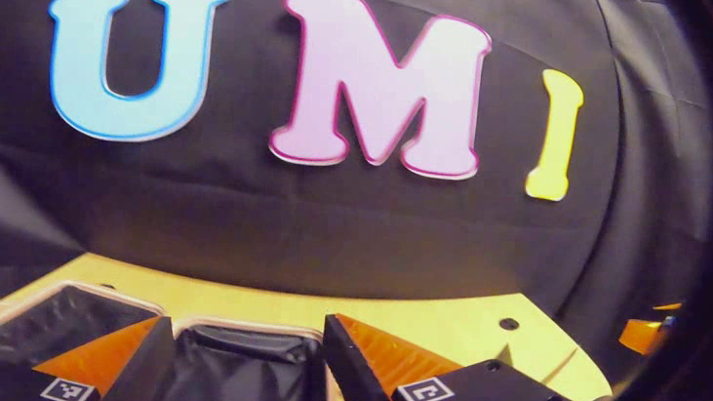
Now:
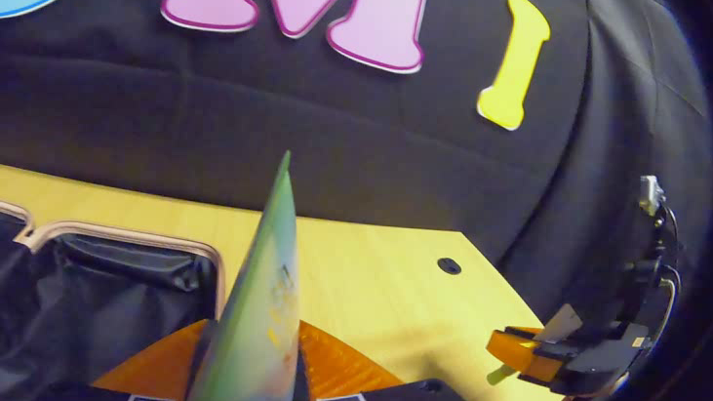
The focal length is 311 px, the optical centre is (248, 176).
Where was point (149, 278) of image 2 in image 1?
[265, 355]
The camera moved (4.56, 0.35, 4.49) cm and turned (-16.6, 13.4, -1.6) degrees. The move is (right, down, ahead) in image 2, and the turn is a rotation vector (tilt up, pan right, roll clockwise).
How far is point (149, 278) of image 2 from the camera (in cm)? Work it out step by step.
Same point in image 1: (265, 355)
Lens distortion: too large to triangulate
Estimated depth ~ 34.0 cm
